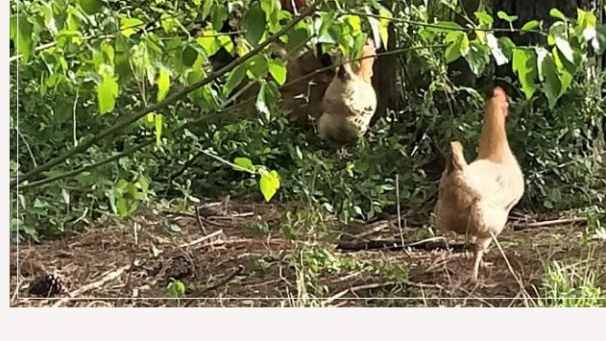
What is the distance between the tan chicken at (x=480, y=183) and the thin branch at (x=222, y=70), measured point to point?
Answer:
0.62 metres
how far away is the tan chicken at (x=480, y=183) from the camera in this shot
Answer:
3.37 metres
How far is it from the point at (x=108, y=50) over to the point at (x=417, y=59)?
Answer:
0.67 metres
